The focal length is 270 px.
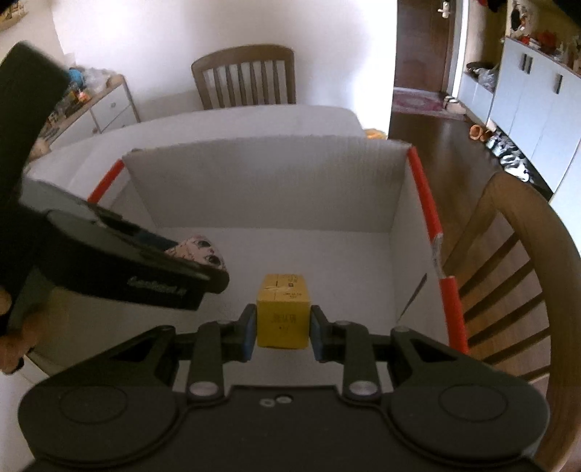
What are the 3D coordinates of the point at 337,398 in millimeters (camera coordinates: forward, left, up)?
(54, -12, -34)

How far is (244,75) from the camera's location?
3.323ft

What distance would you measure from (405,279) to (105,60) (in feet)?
5.072

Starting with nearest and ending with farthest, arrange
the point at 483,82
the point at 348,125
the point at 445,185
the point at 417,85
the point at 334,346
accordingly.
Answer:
the point at 334,346
the point at 348,125
the point at 445,185
the point at 483,82
the point at 417,85

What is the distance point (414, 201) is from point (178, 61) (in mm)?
1267

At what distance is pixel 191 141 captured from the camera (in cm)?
44.0

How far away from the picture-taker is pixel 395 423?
43 mm

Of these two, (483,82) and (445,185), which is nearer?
(445,185)

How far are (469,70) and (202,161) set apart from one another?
291.5 centimetres

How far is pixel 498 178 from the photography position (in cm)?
31.7

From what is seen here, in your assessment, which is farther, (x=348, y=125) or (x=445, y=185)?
(x=445, y=185)

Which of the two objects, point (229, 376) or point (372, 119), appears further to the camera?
point (372, 119)

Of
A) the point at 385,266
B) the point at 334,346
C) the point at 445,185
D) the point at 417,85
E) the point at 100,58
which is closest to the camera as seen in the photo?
the point at 334,346

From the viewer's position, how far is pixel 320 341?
99 millimetres

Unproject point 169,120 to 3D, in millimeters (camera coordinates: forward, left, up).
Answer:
(521, 255, 285)

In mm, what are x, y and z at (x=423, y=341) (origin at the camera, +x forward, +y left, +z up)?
(78, -46, -31)

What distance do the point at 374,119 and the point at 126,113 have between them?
123.0 cm

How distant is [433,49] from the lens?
72.36 inches

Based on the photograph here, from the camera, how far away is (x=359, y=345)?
80 mm

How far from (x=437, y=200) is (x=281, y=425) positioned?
5.190 ft

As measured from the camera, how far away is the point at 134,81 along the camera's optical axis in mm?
1009

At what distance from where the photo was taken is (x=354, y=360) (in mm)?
70

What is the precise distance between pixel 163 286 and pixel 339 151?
0.554 feet
